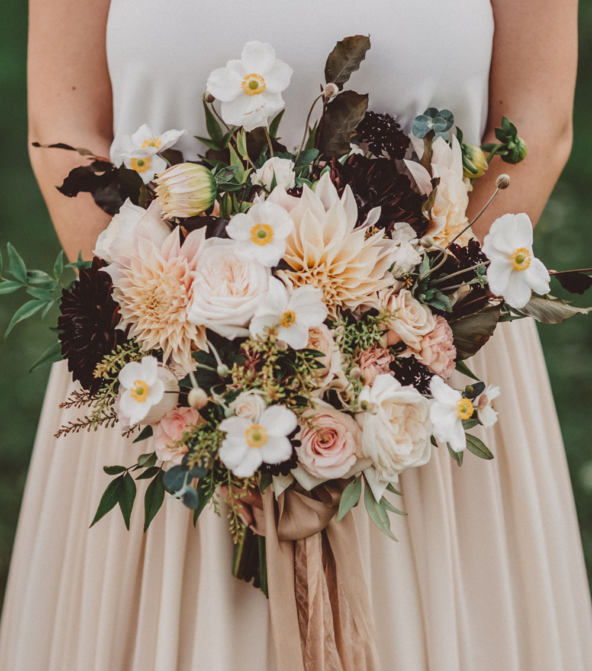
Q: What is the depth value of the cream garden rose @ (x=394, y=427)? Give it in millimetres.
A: About 764 millimeters
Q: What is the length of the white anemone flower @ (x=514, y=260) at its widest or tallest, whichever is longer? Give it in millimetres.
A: About 72 millimeters
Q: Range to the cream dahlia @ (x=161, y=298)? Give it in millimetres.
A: About 777 millimeters
